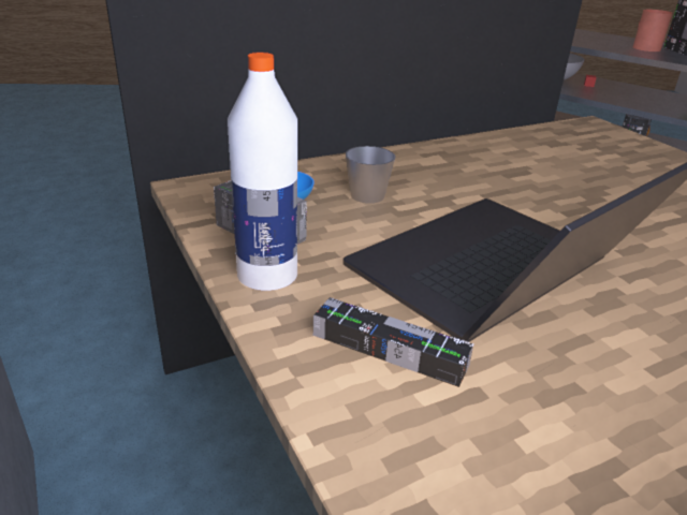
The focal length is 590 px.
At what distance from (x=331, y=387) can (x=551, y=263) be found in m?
0.285

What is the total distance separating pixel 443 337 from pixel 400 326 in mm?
53

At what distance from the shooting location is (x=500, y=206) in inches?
41.80

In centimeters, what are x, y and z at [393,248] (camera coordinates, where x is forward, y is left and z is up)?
(91.8, -7.8, 1.4)

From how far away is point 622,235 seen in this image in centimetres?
86.5

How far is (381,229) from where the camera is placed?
99.5cm

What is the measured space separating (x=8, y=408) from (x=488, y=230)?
3.105 ft

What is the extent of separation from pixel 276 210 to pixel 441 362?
28.6 centimetres

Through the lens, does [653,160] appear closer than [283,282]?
No

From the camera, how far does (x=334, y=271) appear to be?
0.875 metres

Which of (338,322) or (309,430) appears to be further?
(338,322)

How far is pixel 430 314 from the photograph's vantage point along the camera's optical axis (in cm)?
77.4

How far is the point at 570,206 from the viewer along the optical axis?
3.614ft

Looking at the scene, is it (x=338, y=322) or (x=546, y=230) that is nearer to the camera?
(x=338, y=322)

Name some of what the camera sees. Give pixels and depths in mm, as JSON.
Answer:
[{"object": "box", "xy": [394, 341], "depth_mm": 689}, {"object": "laptop", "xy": [494, 252], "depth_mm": 918}, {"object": "cup", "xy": [368, 176], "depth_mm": 1039}, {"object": "bottle", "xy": [264, 179], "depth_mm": 739}]

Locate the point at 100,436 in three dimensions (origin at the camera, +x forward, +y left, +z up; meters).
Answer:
(1.353, 0.561, -0.412)

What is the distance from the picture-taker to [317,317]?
0.726m

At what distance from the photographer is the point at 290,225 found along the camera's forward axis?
79.5 cm
